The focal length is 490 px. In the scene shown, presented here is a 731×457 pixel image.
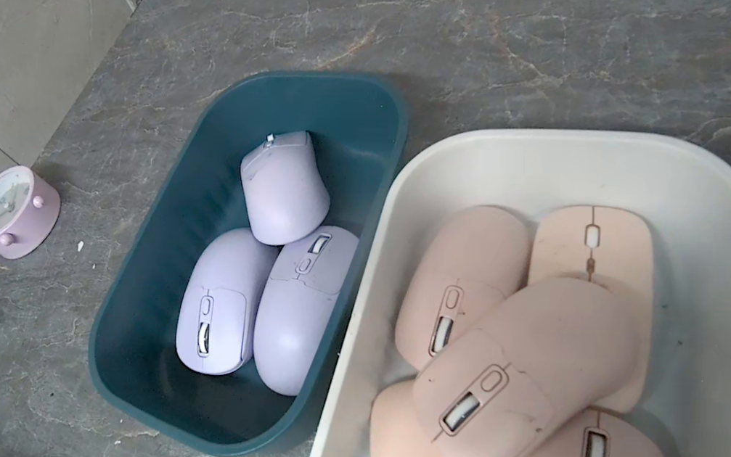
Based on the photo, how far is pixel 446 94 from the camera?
0.40 m

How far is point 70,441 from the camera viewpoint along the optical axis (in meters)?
0.33

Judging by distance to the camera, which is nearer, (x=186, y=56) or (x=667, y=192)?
(x=667, y=192)

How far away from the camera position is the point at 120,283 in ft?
0.99

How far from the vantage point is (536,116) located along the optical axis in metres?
0.37

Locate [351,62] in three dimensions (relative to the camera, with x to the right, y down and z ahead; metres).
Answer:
(-0.016, -0.133, 0.446)

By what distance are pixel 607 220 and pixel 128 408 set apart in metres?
0.28

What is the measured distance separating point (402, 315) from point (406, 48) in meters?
0.24

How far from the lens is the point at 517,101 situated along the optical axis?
1.246 ft

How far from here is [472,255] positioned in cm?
28.8

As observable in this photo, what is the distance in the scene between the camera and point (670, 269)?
279 mm

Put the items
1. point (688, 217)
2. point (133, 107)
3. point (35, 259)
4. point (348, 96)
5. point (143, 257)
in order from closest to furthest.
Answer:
point (688, 217) < point (143, 257) < point (348, 96) < point (35, 259) < point (133, 107)

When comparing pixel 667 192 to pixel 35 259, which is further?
pixel 35 259

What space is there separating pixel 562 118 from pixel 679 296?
0.450ft

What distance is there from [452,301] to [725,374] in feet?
0.38

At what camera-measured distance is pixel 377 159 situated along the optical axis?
14.58 inches

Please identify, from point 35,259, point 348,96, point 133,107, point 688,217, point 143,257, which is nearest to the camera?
point 688,217

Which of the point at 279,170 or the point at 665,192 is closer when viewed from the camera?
the point at 665,192

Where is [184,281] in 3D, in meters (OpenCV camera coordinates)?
(-0.138, 0.037, 0.350)

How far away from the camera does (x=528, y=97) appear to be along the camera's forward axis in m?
0.38

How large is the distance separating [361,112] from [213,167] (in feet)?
0.39

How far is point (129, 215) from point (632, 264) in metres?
0.39

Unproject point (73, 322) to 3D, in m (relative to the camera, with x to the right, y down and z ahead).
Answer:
(-0.252, 0.075, 0.382)
